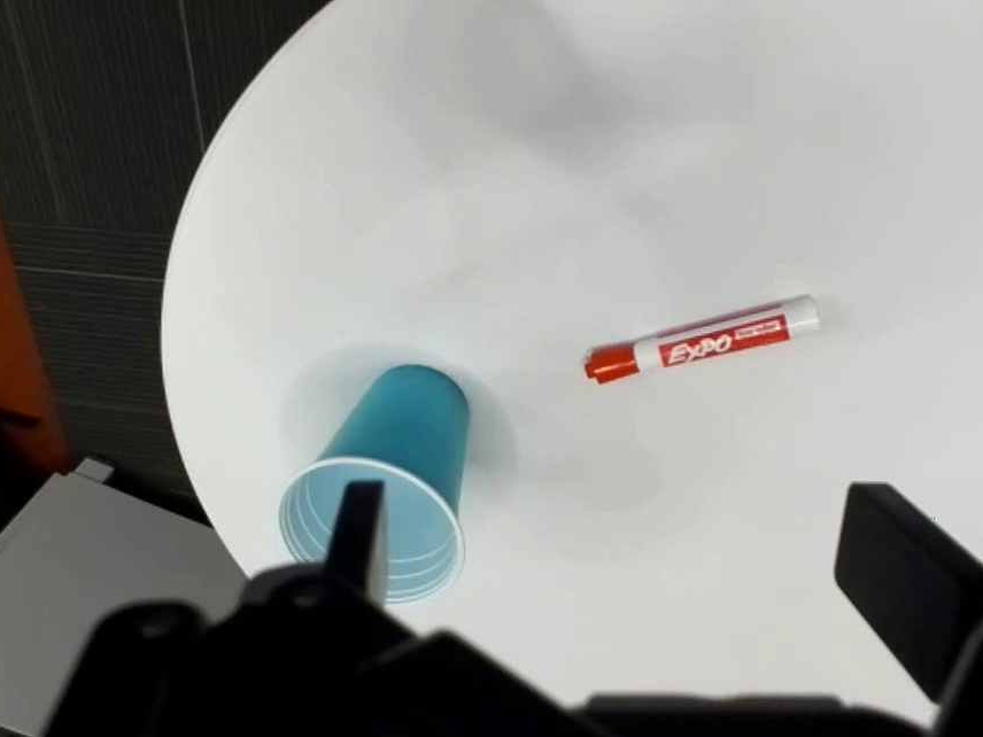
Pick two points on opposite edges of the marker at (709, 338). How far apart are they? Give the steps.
Real span: about 11.9 cm
Edges: (586, 369), (817, 312)
Apparent span = sqrt((817 - 586)^2 + (369 - 312)^2) = 238 px
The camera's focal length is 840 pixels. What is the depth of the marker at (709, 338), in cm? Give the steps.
Distance from the camera = focal length * real span / apparent span = 840 * 11.9 / 238 = 42.0 cm
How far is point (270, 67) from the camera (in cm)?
40.5
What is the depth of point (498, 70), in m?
0.39
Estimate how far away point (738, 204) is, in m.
0.41
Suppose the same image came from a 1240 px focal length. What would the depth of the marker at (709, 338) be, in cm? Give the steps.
Distance from the camera = focal length * real span / apparent span = 1240 * 11.9 / 238 = 62.0 cm
